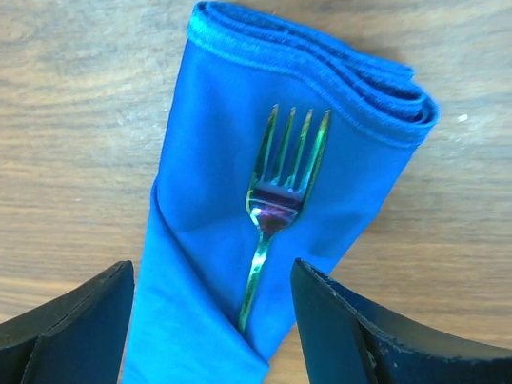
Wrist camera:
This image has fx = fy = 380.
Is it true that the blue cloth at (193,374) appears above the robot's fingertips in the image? no
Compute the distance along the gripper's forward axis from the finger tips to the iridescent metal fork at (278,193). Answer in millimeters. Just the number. 20
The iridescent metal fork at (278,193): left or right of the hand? right
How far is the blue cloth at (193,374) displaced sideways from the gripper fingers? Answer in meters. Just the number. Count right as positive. -0.011
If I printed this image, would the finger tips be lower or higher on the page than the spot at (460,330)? higher
